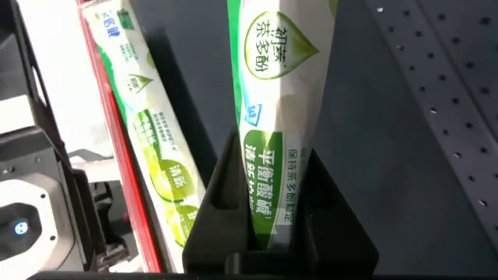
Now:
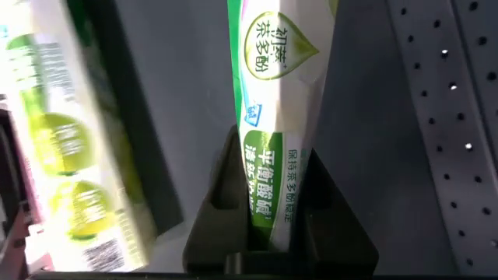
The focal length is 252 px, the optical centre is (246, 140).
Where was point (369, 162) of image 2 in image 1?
[390, 154]
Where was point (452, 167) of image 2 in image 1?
[460, 145]
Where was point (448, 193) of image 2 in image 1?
[464, 168]
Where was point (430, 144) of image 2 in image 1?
[438, 129]
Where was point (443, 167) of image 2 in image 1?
[452, 147]
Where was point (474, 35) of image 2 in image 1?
[448, 40]
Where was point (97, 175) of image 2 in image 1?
[196, 197]
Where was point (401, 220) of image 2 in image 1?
[429, 198]
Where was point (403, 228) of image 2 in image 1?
[432, 204]
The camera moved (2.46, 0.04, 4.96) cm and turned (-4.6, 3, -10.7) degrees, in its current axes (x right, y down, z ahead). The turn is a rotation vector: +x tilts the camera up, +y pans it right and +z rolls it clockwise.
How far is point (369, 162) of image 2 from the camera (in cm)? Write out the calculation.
Same point in image 1: (390, 154)
Lens distortion: small
Corrected for the turn = (390, 154) rotated by (4.6, -3, 10.7) degrees = (369, 158)
Shift in y = 158 - 162 = -4 px, too small to triangulate
Estimated depth ~ 21.8 cm
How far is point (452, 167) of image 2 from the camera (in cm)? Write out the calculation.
Same point in image 1: (460, 145)
Lens distortion: too large to triangulate
Estimated depth ~ 20.5 cm
